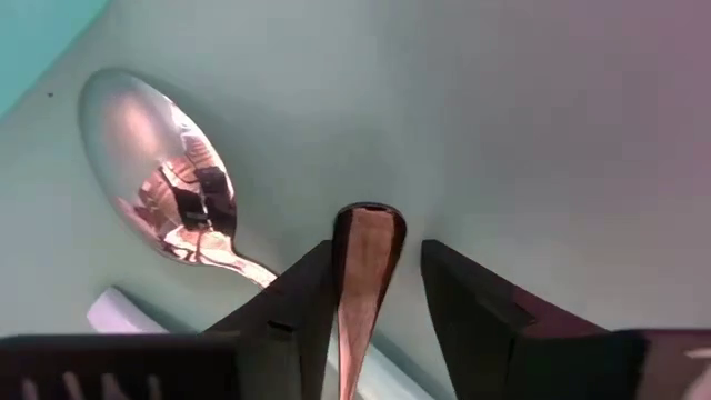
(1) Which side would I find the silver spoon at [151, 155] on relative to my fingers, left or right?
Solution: Left.
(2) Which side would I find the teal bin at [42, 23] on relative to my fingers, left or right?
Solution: Left.
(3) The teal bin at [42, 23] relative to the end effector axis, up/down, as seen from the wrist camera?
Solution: Up: 66 mm.
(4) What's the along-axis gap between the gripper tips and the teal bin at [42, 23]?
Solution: 16 mm.
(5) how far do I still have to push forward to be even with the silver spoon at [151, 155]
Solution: 9 mm.
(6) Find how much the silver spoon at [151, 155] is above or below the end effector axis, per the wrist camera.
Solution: Up: 31 mm.
